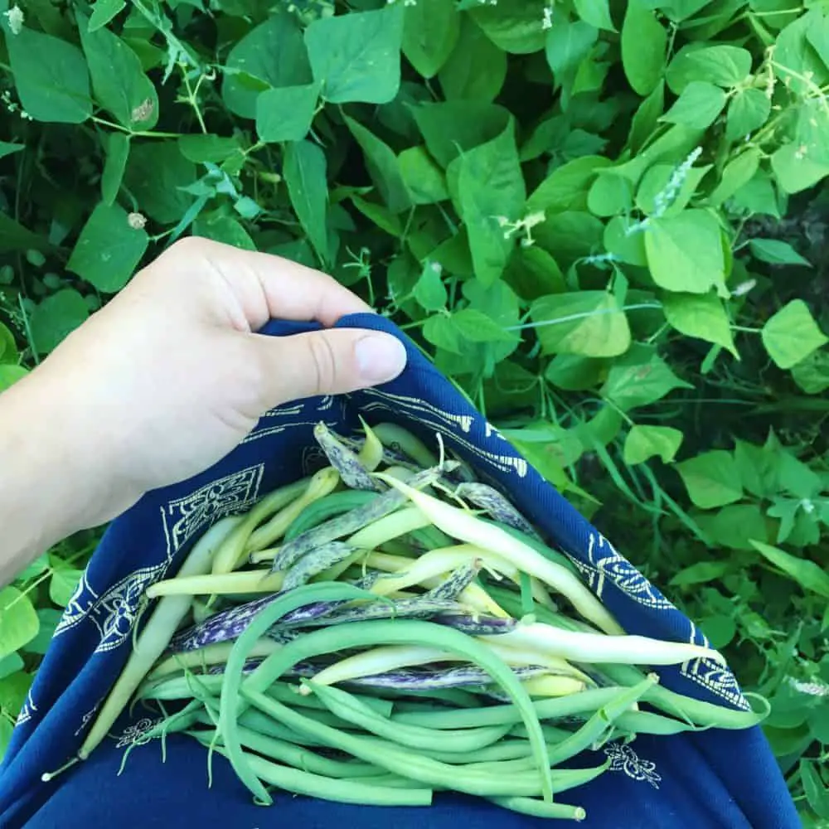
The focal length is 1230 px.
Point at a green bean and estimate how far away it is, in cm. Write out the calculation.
Position in the image: (415, 760)
Edge pixels: (244, 695), (569, 785)
Size in pixels = √((569 − 244)² + (785 − 695)²) = 337 px
Physical size ≈ 13.9 cm
Depth = focal length × physical size ÷ size in pixels = 1230 × 13.9 ÷ 337 = 50.7 cm
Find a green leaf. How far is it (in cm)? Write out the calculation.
Position in the image: (488, 200)
Edge pixels: (487, 284), (510, 118)
Size in pixels = √((510 − 487)² + (284 − 118)²) = 168 px
Physical size ≈ 8.5 cm
Depth = focal length × physical size ÷ size in pixels = 1230 × 8.5 ÷ 168 = 62.2 cm
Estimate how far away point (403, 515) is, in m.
0.522
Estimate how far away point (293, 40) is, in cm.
59.5
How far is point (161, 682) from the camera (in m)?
0.538
